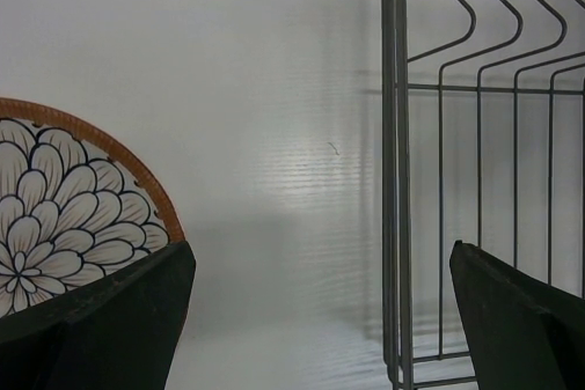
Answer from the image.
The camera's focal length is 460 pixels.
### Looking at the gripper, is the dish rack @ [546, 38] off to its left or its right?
right

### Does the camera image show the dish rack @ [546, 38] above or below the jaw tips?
above

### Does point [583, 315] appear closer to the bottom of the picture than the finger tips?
yes

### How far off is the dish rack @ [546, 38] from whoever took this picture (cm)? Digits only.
35.4

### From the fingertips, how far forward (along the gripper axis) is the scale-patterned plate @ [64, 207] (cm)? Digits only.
8.8

